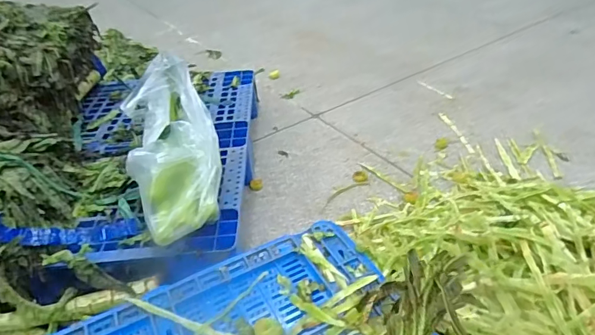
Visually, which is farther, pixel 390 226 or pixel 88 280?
pixel 390 226

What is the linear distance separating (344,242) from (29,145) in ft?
2.97

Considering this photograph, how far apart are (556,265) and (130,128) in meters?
1.25

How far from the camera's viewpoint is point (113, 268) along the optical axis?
109.7cm

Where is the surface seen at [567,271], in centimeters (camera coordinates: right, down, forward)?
(44.4, 17.1, 71.4)

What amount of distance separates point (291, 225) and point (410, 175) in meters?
0.43

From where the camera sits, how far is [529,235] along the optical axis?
78.2cm

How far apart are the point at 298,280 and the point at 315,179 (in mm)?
771

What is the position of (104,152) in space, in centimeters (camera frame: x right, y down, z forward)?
(-59.2, -4.5, 133.0)

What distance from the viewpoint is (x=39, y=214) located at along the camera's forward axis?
3.401 ft

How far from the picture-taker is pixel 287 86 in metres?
2.01

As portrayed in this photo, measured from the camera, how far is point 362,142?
1.57 metres

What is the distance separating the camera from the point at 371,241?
3.544 ft

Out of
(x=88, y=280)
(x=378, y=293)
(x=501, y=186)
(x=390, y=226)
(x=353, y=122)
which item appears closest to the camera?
(x=378, y=293)

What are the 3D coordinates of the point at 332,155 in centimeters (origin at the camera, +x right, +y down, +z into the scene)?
(12.2, -4.0, 149.5)

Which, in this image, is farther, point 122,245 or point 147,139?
point 147,139

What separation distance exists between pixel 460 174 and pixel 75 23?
138.4 cm

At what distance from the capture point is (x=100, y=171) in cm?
120.6

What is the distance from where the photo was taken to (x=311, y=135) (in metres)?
1.62

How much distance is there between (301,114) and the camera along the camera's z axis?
172.4 cm

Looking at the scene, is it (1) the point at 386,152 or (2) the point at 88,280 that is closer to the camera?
(2) the point at 88,280

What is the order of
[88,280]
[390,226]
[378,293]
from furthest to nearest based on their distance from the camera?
1. [390,226]
2. [88,280]
3. [378,293]

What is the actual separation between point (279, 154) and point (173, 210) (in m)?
0.64
